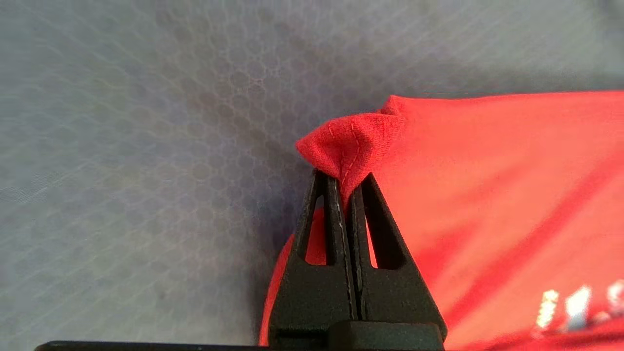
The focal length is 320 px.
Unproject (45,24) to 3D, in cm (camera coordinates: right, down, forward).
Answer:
(-9.2, -5.4, 10.9)

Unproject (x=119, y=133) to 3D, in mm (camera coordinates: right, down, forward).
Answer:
(-74, -18, 122)

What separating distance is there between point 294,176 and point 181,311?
8.0cm

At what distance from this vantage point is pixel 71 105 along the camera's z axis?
0.380ft

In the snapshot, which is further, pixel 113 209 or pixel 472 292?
pixel 472 292

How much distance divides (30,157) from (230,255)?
0.275 ft

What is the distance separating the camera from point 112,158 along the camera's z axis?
0.404ft

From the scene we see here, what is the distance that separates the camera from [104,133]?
0.396 feet

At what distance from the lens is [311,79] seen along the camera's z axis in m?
0.140

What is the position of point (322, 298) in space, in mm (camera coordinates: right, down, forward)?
(3, 29, 76)

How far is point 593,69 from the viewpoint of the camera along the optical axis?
0.203m

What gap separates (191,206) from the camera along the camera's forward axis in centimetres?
13.6

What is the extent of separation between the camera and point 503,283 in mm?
180

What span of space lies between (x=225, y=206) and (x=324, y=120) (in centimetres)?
5.9

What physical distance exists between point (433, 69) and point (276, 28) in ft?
0.267

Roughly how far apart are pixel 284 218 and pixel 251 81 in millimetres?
63

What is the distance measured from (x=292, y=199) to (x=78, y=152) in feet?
0.287

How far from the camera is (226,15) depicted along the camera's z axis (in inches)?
4.90

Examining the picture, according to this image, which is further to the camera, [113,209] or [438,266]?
[438,266]

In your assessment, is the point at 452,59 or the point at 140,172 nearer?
the point at 140,172

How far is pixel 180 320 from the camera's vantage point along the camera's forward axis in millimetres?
143
